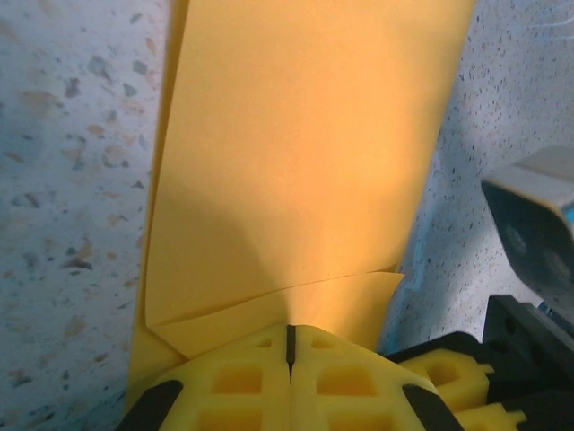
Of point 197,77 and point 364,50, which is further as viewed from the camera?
point 364,50

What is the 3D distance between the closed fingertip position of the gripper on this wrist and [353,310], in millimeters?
31

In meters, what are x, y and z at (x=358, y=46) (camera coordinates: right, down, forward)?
(0.018, -0.042, 0.086)

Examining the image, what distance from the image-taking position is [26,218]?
1.93 inches

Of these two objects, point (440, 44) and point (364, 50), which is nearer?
point (364, 50)

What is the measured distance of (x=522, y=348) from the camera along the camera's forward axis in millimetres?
124

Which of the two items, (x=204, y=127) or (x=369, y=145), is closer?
(x=204, y=127)

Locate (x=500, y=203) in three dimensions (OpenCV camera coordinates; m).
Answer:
(0.065, -0.004, 0.105)

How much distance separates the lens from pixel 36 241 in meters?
0.05

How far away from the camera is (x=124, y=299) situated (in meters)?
0.06

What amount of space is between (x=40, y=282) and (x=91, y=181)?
1.7cm

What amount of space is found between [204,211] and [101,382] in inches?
1.41

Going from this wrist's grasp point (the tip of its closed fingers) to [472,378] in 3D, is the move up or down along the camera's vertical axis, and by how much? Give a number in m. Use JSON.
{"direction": "down", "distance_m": 0.017}

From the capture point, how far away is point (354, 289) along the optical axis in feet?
0.37

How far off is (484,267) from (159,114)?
223 millimetres

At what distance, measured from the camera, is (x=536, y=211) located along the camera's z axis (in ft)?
0.29

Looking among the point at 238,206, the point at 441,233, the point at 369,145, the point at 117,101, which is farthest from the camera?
the point at 441,233

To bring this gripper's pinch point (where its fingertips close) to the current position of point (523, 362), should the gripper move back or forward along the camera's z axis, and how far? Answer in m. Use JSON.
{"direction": "forward", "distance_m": 0.020}

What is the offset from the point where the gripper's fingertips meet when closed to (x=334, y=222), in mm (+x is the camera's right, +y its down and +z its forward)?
(12, -32, 4)

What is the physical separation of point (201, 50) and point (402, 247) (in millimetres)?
98

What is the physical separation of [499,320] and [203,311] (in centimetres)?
12.4

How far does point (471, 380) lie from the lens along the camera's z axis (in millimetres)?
108

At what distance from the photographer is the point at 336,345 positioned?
7.7 centimetres

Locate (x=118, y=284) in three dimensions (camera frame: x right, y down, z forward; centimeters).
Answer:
(-2.9, 1.2, 6.0)

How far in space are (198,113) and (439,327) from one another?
17.4cm

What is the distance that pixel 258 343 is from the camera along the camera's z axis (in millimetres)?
78

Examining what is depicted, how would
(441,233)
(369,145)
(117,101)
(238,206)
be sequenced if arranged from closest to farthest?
1. (117,101)
2. (238,206)
3. (369,145)
4. (441,233)
